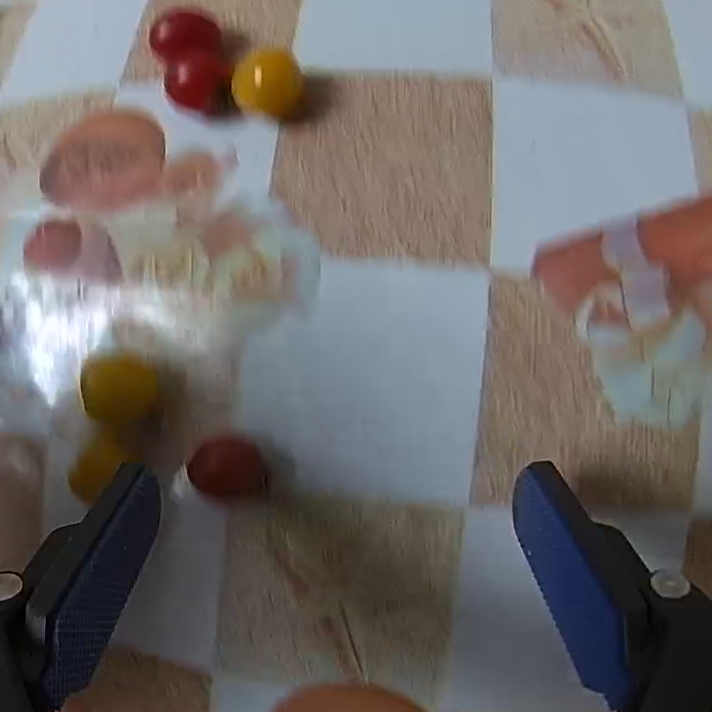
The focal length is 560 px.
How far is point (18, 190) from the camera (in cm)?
18.4
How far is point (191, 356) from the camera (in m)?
0.161
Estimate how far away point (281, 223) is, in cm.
16.3
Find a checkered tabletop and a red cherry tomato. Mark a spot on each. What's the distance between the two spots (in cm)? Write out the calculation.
Checkered tabletop: pixel (578, 140), depth ≈ 15.2 cm
Red cherry tomato: pixel (227, 465), depth ≈ 13.8 cm
Difference across the image ≈ 13.5 cm
Depth difference = 15.2 − 13.8 = 1.4 cm
Total distance = √(difference across the image² + depth difference²) = √(13.5² + 1.4²) = 13.6 cm
